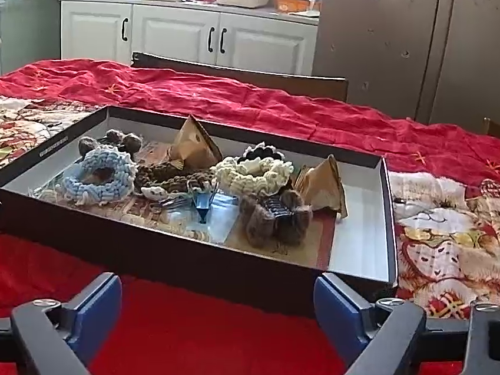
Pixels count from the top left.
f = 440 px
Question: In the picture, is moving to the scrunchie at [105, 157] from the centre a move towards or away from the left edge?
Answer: Towards.

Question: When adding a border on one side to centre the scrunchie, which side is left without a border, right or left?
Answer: Right.

